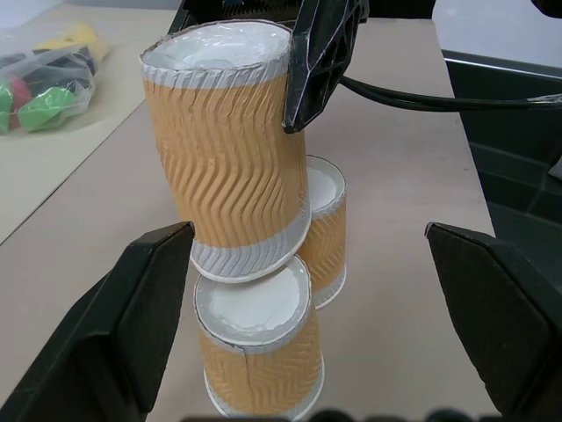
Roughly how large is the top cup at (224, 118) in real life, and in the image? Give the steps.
True size ≈ 10.1 cm
Edge pixels: (212, 23), (246, 281)
Apparent size = √((246 − 212)² + (281 − 23)²) = 260 px
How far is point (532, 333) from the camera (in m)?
0.061
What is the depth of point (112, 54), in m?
0.552
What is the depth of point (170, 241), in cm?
8.3
